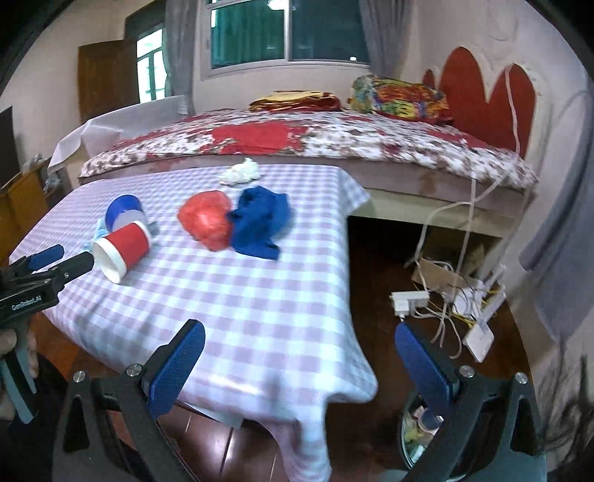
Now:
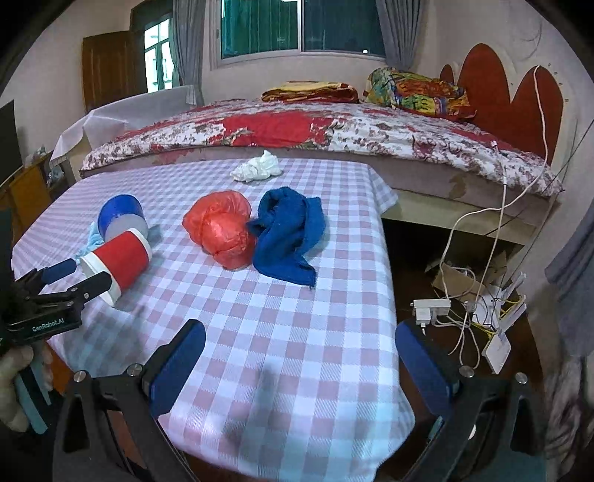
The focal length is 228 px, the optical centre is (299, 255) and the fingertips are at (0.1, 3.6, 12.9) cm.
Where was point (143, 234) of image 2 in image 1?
[145, 226]
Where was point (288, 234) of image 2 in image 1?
[259, 221]
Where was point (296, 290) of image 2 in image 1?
[264, 263]
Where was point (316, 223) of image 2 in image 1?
[281, 213]
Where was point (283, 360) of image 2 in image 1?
[251, 311]
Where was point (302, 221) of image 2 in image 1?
[270, 212]
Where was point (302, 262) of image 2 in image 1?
[268, 242]
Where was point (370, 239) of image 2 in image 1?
[329, 225]
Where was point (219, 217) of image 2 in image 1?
[207, 210]
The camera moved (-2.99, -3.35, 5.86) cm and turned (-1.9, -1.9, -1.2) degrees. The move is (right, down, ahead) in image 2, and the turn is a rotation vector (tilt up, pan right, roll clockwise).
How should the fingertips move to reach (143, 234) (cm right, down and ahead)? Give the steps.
Same point in image 1: (145, 226)
Lens distortion: too large to triangulate
Estimated depth ≈ 26.0 cm
Right of the camera ≈ -21.5 cm
Down from the camera ≈ -2.9 cm
Offset = (right, down, depth) - fingertips = (-21.5, -2.9, 26.0) - (0.1, 3.6, 12.9) = (-21.6, -6.5, 13.1) cm
Between the fingers? no
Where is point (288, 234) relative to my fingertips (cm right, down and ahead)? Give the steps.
Same point in image 1: (259, 221)
Lens distortion: small
Without the rotation = (259, 221) rotated by (1.9, 1.9, 1.2) degrees = (267, 213)
Shift in x = 267 - 288 = -21 px
Pixels from centre = 267 - 299 = -32 px
Depth = (focal length × move right - pixels from centre × move ahead) / shift = (228 × (-2.99) - (-32) × 5.86) / (-21) = (-681.72 - (-187.52)) / (-21) = -494.2 / (-21) = 23.5 cm
Right of the camera = (x - centre x) × depth / focal length = (288 - 299) × 23.5 / 228 = -1.1 cm
Down from the camera = (y - centre y) × depth / focal length = (234 - 255) × 23.5 / 228 = -2.2 cm
Offset = (right, down, depth) - fingertips = (-1.1, -2.2, 23.5) - (0.1, 3.6, 12.9) = (-1.2, -5.8, 10.6) cm
Between the fingers? no
